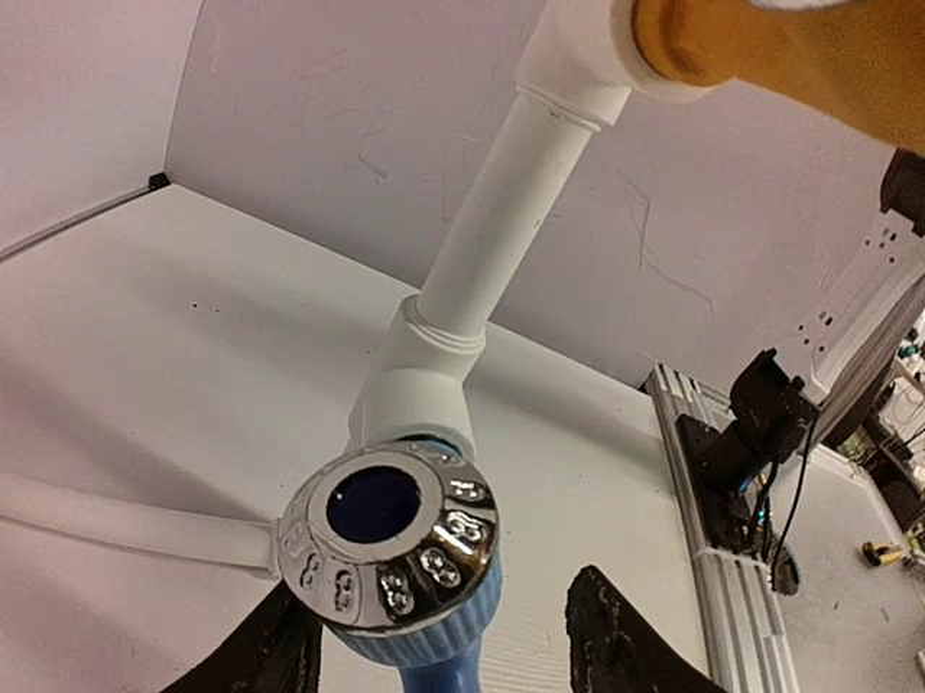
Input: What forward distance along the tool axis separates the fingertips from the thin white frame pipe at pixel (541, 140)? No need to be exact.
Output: 8 centimeters ahead.
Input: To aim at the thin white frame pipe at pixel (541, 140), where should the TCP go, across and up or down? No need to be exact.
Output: The offset is 3 centimeters right and 8 centimeters up.
